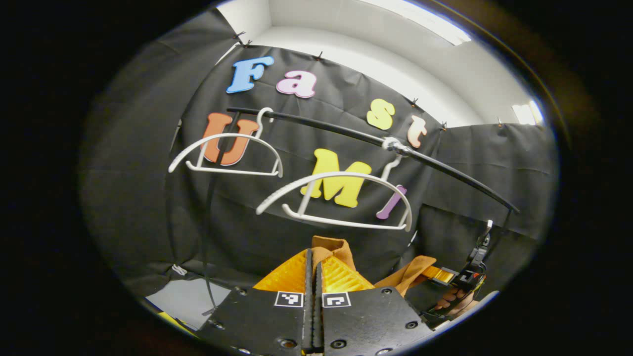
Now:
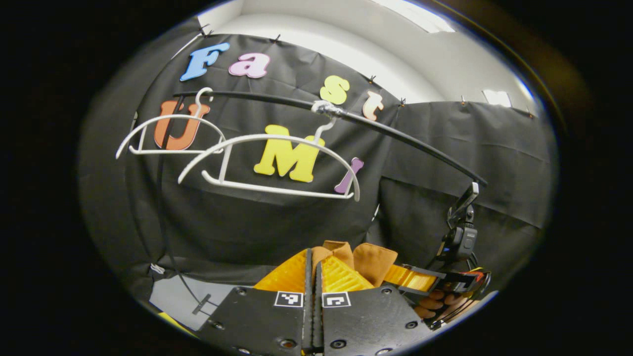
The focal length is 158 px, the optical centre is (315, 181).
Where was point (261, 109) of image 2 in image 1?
[310, 131]
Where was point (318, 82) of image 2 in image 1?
[364, 106]
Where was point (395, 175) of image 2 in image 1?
[436, 203]
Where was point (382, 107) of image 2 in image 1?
[425, 132]
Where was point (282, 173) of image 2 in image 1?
[327, 197]
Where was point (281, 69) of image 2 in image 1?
[328, 90]
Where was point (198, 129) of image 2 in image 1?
[248, 146]
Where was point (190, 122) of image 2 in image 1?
[240, 138]
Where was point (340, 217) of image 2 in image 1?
[378, 241]
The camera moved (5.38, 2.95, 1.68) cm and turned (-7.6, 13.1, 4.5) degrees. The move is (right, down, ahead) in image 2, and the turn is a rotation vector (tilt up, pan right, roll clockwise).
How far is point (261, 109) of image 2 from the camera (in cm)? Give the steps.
Same point in image 1: (310, 131)
Lens distortion: too large to triangulate
Depth: about 66.5 cm
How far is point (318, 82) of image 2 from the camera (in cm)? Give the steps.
Same point in image 1: (364, 106)
Lens distortion: too large to triangulate
Depth: about 73.6 cm
